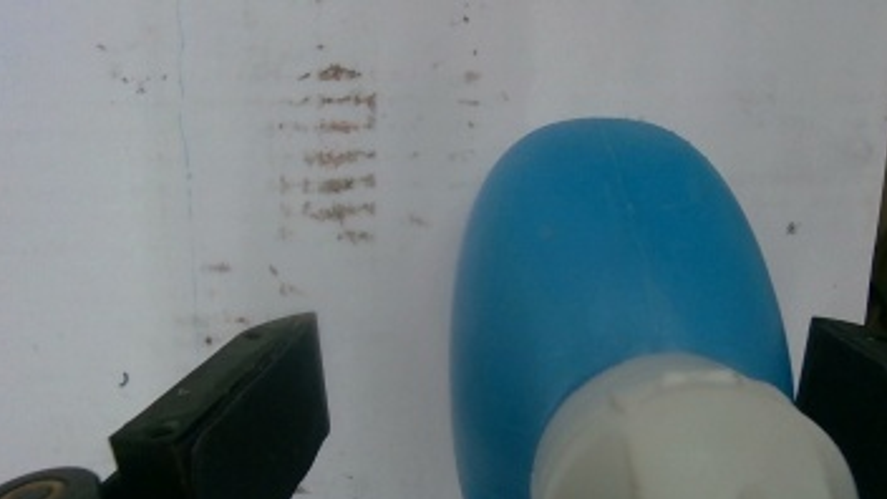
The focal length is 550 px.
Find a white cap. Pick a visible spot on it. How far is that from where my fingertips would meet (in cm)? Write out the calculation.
Where the fingertips would meet: at (550, 339), depth: about 11.4 cm
White cap: at (694, 495), depth: about 4.8 cm
Ahead = object depth - fingertip depth = 4.8 - 11.4 = -6.6 cm
Right of the fingertips: about 0.7 cm
Down from the fingertips: about 1.0 cm
Distance = sqrt(ahead^2 + right^2 + down^2) = sqrt((-6.6)^2 + 0.7^2 + 1.0^2) = 6.7 cm
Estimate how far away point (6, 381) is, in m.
0.23
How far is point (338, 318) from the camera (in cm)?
23.5
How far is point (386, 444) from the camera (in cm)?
24.5
